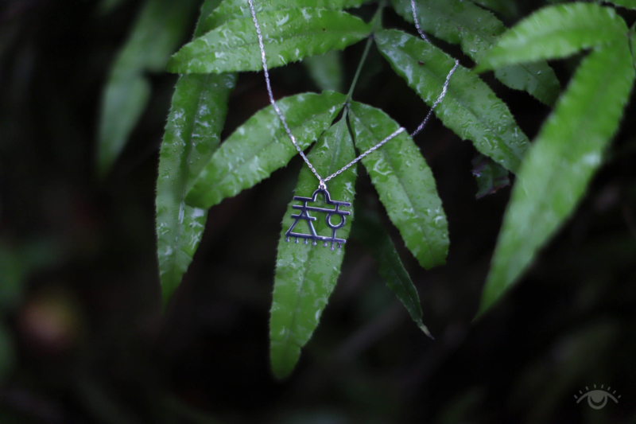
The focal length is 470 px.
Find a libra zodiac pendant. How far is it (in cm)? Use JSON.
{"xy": [312, 219], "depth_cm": 15.3}
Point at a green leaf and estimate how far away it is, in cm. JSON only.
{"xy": [308, 258], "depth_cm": 15.1}
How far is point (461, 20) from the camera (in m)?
0.165
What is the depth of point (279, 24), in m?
0.152
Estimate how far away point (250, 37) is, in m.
0.148
